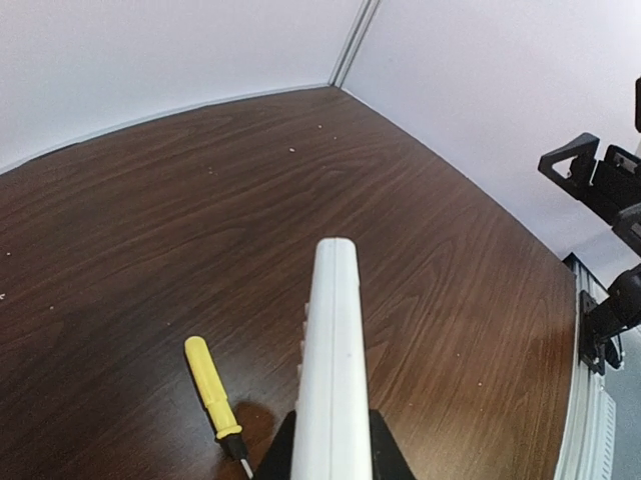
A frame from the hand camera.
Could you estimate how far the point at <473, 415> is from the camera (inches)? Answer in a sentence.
Seen from the camera, the point at <473, 415> lies at a depth of 11.6in.
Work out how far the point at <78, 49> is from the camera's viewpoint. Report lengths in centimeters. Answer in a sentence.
The distance from the camera to the point at <78, 49> is 27.6cm.
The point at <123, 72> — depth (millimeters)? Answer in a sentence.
In camera coordinates, the point at <123, 72> has a depth of 352mm.
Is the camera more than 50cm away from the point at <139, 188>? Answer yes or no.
no
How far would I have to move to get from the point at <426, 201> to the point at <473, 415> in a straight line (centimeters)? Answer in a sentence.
From the point at <426, 201> to the point at <473, 415> it is 33.6cm.
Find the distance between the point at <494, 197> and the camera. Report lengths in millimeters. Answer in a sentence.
Relative to the camera, the point at <494, 197> sits at a depth of 685mm.
